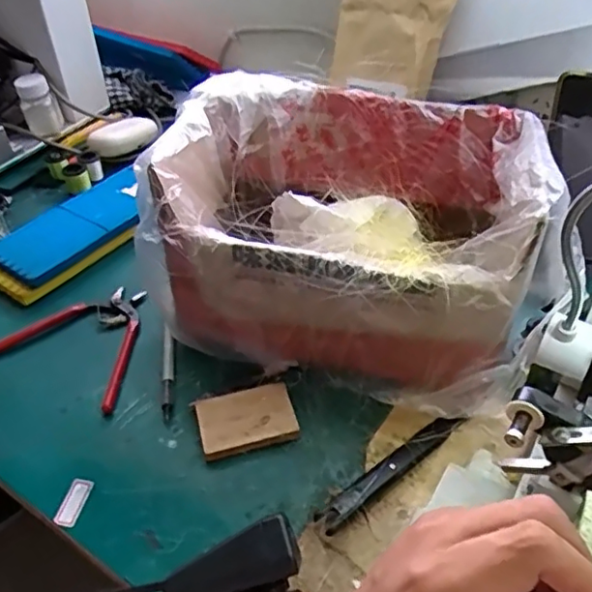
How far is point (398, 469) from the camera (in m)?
0.421
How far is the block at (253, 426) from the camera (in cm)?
46.0
